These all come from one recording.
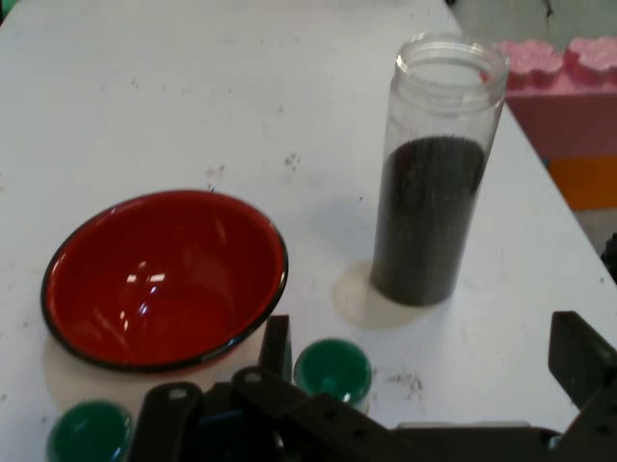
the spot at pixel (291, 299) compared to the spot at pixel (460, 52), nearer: The spot at pixel (460, 52)
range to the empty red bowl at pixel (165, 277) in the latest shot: 43.5cm
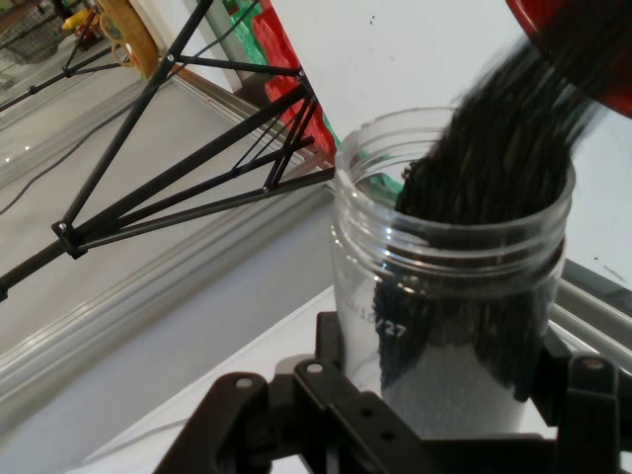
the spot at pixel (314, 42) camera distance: 68.8cm
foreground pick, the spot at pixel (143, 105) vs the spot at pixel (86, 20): The spot at pixel (143, 105)
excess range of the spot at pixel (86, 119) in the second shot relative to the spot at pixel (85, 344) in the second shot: 150.0cm
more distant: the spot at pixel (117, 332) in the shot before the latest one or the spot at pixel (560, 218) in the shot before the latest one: The spot at pixel (560, 218) in the shot before the latest one
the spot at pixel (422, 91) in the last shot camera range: 52.5cm
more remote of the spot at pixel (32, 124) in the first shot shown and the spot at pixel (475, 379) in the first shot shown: The spot at pixel (32, 124) in the first shot shown
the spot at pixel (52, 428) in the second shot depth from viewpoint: 96.7cm
